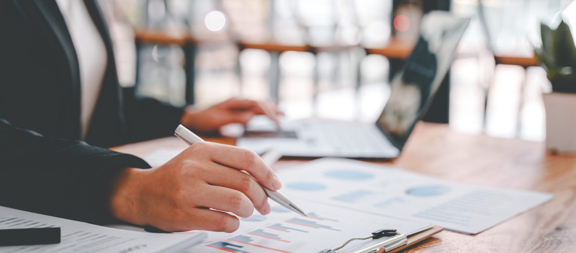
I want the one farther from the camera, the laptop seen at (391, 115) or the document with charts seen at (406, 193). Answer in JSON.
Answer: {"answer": "laptop"}
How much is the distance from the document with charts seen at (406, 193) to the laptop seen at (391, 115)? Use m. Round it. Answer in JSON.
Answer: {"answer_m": 0.28}
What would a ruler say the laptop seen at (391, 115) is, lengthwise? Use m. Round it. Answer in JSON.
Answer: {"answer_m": 0.31}
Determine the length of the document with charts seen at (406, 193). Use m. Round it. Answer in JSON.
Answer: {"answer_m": 0.27}
